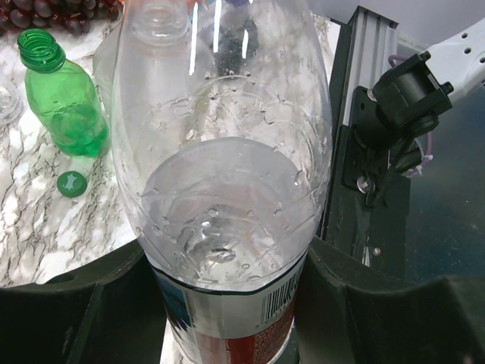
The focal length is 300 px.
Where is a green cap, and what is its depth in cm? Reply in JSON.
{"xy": [71, 182], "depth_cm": 33.7}
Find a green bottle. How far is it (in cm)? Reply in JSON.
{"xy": [59, 89], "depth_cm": 25.8}
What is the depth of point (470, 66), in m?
0.32
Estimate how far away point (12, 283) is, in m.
0.30
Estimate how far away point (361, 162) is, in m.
0.46
